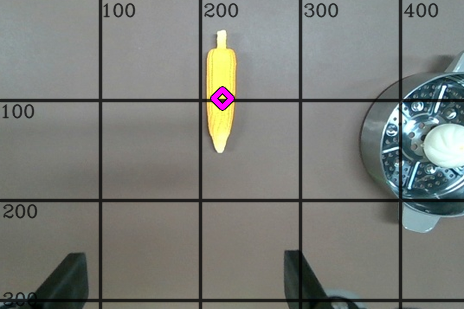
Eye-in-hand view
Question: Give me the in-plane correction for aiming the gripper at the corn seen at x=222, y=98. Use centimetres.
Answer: right 3.6, up 7.2

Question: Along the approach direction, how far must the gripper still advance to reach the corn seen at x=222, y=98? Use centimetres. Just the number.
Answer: 41.1

